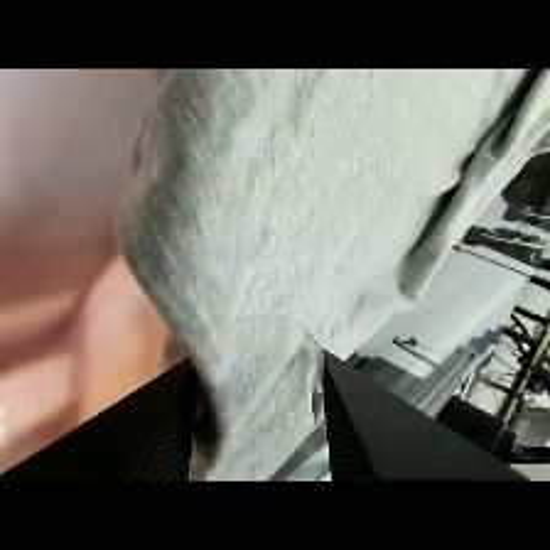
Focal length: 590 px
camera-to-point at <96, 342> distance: 171 millimeters
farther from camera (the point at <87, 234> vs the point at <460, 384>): The point at <460, 384>
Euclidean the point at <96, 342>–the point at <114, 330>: 6 millimeters
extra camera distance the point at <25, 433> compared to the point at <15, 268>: 26 millimeters
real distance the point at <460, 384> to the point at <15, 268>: 748 millimeters
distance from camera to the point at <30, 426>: 163 millimeters
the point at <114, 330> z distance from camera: 175 millimeters
